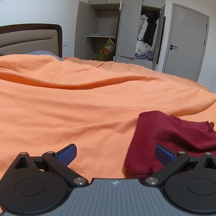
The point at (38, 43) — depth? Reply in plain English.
50.9 inches.
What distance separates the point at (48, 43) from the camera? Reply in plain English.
The depth is 58.1 inches.
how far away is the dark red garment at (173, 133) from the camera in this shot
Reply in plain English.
It's 7.5 inches away.
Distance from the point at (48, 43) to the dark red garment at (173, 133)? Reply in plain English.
roughly 74.9 inches
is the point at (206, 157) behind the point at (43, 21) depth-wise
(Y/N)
N
